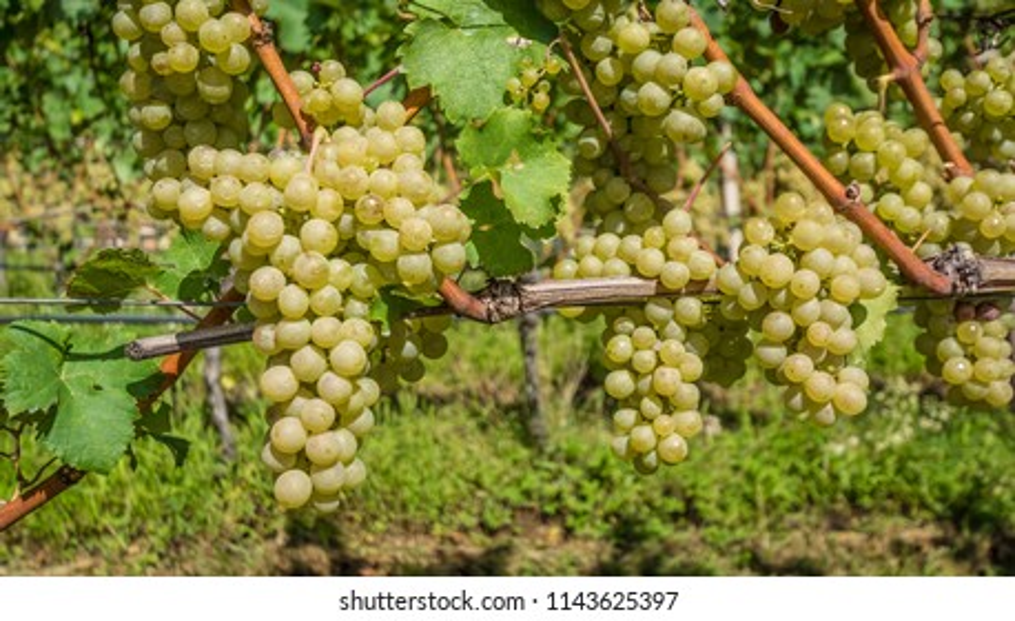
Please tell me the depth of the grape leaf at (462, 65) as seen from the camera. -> It's roughly 805 millimeters from the lens.
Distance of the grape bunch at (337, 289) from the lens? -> It's roughly 747 millimeters from the lens.
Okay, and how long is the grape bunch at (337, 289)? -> 176 millimeters, roughly.
